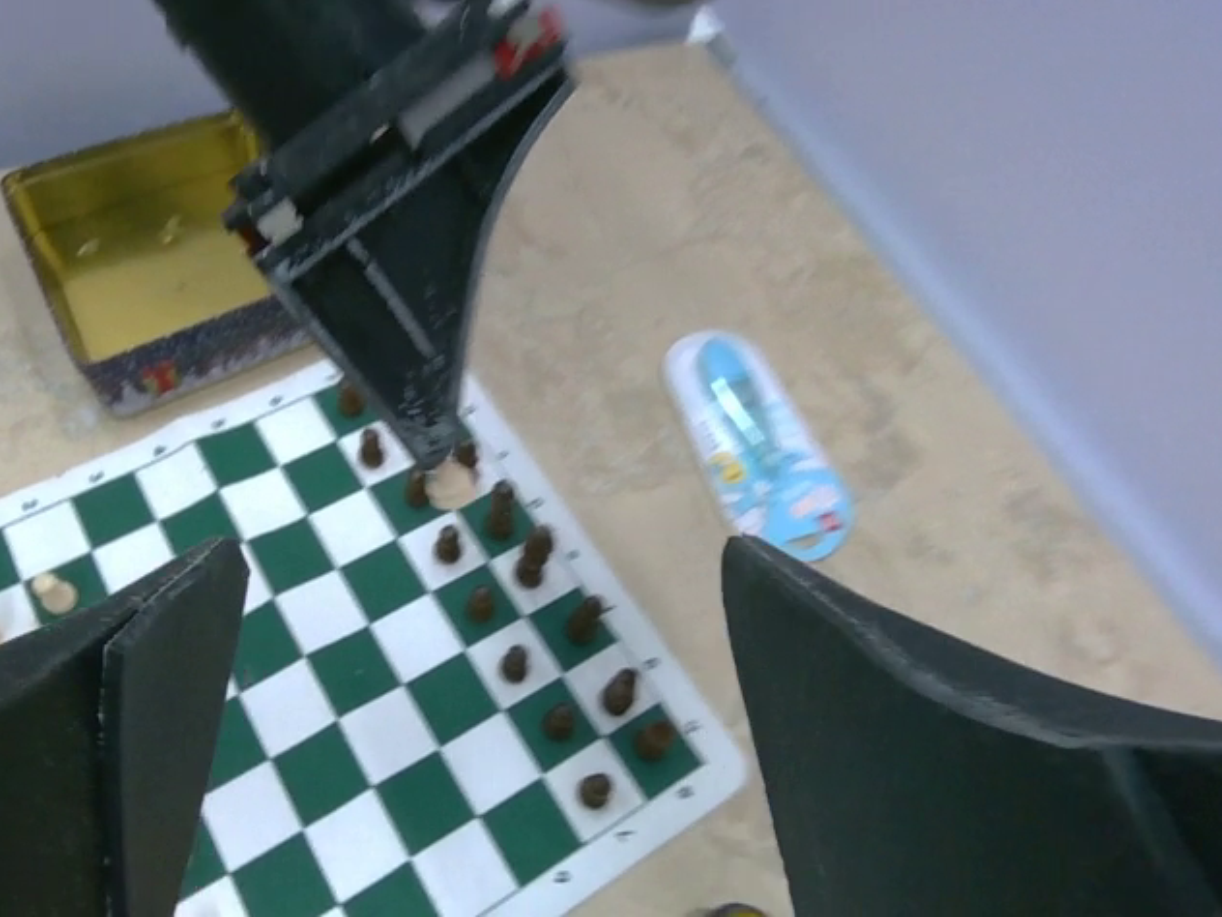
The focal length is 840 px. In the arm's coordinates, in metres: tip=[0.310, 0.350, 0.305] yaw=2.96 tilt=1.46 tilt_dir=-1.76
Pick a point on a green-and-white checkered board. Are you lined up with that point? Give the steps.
Green-and-white checkered board: at (393, 805)
Spot straight below the gripper: (448, 829)
Gap right in the image ≈ -0.026 m
Gap up in the image ≈ 0.010 m
Image right, in the arm's axes = (cos(yaw), sin(yaw)) = (cos(2.96), sin(2.96)) = (-0.984, 0.181)
Image up, in the arm's axes = (-sin(yaw), cos(yaw)) = (-0.181, -0.984)
Move = gap right · image right + gap up · image up = -0.026 · (-0.984, 0.181) + 0.010 · (-0.181, -0.984) = (0.024, -0.015) m
New position = tip + move = (0.310, 0.350) + (0.024, -0.015) = (0.334, 0.335) m
Length of the move = √(0.024² + (-0.015)²) = 0.028 m
Lined up (within 0.02 m)? 0.028 ≥ 0.02, so no
